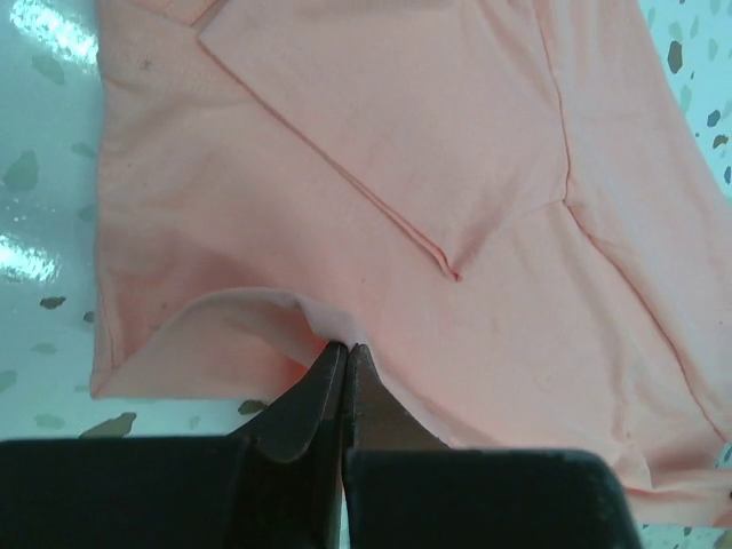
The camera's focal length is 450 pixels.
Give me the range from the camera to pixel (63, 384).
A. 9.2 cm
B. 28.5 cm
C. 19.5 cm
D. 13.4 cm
C.
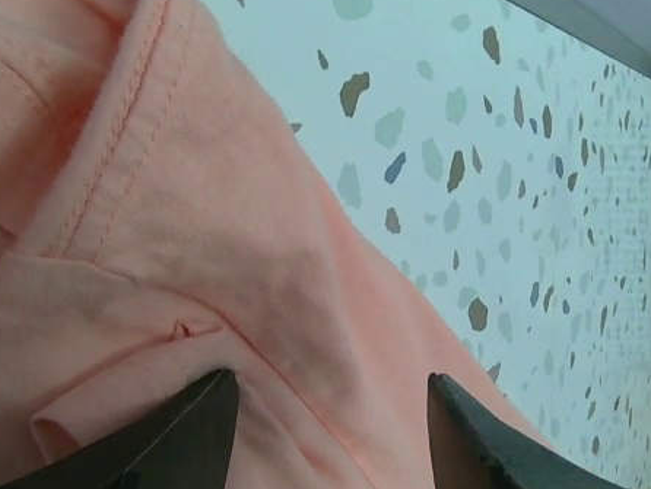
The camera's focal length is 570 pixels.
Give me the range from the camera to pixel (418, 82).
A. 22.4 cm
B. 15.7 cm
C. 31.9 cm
A.
